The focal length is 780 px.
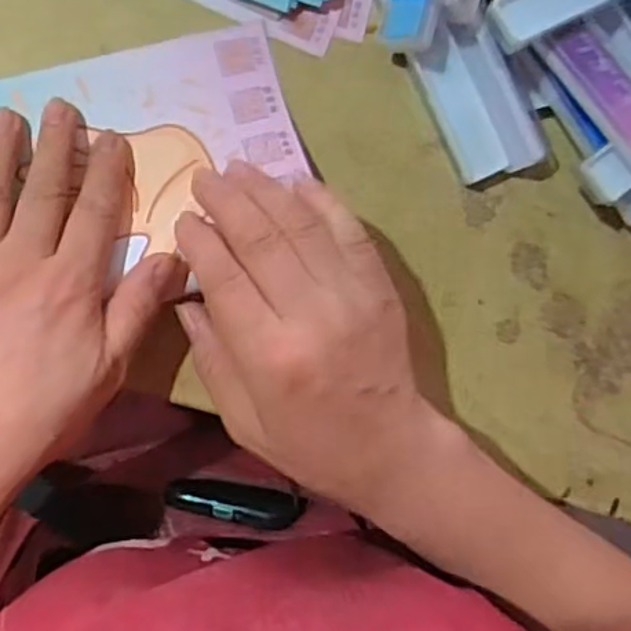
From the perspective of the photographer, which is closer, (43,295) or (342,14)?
(43,295)

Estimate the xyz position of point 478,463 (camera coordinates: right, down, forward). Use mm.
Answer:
(73, 68, 375)

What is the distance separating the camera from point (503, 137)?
1.430 ft

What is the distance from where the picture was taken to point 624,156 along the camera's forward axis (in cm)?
41.6

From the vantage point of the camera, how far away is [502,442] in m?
0.454

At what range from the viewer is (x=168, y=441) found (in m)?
0.571

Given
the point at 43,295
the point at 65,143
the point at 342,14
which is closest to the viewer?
the point at 43,295

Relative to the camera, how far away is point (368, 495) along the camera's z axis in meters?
0.355

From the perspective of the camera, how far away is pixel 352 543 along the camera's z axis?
393mm

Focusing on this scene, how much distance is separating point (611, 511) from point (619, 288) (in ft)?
0.417

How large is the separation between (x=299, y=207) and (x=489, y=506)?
0.533 ft

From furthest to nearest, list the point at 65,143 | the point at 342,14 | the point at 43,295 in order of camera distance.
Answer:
1. the point at 342,14
2. the point at 65,143
3. the point at 43,295

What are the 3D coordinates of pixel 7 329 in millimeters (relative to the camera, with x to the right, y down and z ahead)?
(-139, 6, 337)

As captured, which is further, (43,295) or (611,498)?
(611,498)

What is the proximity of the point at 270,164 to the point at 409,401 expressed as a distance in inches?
5.55

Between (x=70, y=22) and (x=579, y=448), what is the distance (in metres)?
0.367

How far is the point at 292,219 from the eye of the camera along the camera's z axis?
0.349m

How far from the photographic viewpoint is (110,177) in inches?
15.04

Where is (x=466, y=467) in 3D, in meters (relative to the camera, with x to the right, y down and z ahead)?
(0.067, 0.069, 0.372)

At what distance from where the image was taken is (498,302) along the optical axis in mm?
453

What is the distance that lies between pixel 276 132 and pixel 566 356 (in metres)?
0.208

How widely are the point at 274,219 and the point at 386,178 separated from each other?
4.41 inches
